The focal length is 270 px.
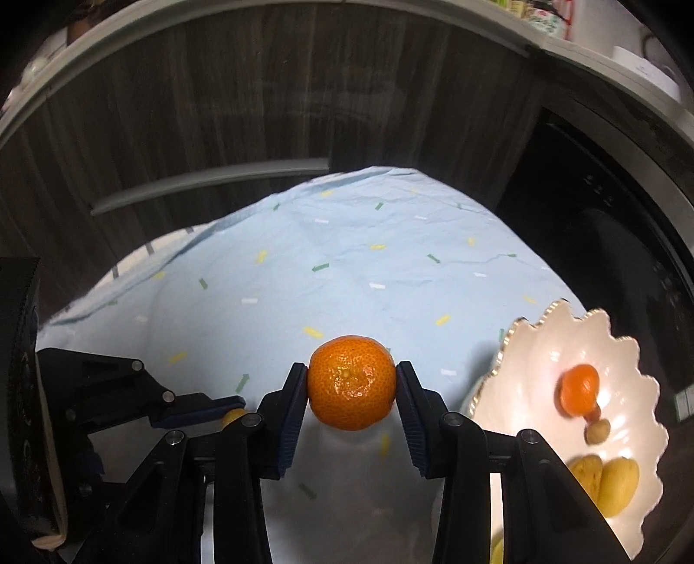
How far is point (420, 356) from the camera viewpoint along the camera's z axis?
0.663ft

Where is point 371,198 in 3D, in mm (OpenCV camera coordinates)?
(25, -118, 300)

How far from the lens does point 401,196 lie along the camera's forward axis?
311 mm

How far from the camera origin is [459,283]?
246 millimetres

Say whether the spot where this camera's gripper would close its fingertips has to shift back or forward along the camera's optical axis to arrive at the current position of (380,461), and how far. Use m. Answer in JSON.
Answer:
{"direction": "forward", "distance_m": 0.027}

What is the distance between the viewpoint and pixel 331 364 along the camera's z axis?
110mm

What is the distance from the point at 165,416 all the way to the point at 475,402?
0.159 metres

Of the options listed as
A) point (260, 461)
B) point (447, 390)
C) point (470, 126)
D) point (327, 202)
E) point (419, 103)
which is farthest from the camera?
point (470, 126)

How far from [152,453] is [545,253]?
1.948 ft

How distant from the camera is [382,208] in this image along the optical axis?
29.3cm

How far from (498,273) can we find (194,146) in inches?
20.44

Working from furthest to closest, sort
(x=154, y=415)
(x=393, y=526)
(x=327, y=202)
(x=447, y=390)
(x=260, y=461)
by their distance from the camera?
1. (x=327, y=202)
2. (x=447, y=390)
3. (x=393, y=526)
4. (x=154, y=415)
5. (x=260, y=461)

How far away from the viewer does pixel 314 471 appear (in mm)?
149

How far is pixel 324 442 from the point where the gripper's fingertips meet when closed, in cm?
7.1

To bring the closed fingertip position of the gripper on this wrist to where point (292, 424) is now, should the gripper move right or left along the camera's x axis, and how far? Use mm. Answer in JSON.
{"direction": "left", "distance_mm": 22}

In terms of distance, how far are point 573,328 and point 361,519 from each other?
8.75 inches

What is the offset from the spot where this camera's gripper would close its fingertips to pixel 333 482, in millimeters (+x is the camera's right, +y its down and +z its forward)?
(-13, 84, 17)

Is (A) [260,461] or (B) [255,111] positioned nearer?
(A) [260,461]

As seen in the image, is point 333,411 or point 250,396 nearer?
point 333,411

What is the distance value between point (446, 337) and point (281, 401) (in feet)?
0.534

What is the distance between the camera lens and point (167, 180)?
0.403m

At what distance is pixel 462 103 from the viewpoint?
0.368 m

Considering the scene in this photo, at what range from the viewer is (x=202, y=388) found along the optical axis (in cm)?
16.9

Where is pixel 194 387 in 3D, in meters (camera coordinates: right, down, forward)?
(-0.118, 0.066, 0.168)

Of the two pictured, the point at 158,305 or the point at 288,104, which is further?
the point at 288,104

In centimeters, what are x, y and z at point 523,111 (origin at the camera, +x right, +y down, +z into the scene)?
(35.8, -38.8, 36.0)

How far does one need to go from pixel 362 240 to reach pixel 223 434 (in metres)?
0.224
